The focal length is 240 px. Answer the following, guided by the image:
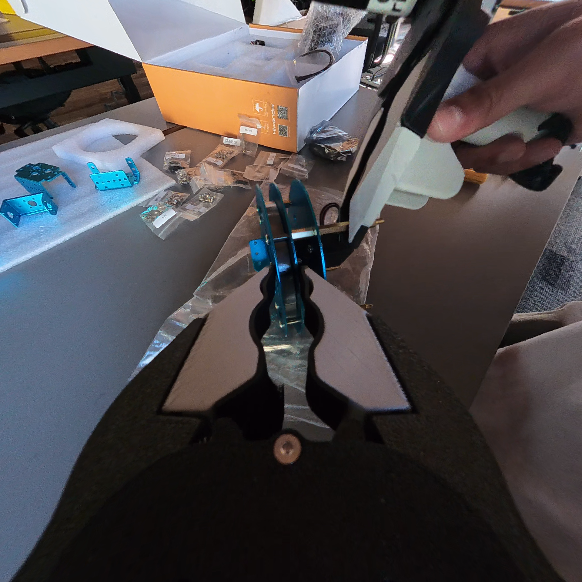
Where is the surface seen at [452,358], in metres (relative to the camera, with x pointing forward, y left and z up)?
(0.218, -0.144, -0.060)

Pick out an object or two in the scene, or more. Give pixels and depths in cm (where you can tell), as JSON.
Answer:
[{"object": "white foam sheet", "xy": [47, 220], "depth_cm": 30.8}, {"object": "grey table", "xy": [78, 315], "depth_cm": 24.0}, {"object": "clear plastic bag", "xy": [220, 283]}]

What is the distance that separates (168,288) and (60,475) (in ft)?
0.53

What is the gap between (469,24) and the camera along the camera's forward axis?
108mm

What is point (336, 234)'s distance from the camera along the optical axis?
0.16 m

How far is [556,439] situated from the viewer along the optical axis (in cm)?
15.9

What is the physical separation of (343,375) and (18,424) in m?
0.26

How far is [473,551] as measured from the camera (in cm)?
3.9

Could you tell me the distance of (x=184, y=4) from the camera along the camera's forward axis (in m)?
0.58

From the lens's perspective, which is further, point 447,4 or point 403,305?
point 403,305

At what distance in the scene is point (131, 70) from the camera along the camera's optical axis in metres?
0.97

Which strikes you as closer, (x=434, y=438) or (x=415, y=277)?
(x=434, y=438)

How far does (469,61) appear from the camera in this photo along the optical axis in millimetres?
140

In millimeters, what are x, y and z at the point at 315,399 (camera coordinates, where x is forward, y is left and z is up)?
(75, -8, -33)

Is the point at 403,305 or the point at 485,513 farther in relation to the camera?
the point at 403,305

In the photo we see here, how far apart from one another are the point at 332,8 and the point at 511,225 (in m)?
0.51

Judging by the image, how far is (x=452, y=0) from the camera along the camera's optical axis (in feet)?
0.39

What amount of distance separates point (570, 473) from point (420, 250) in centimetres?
21.2
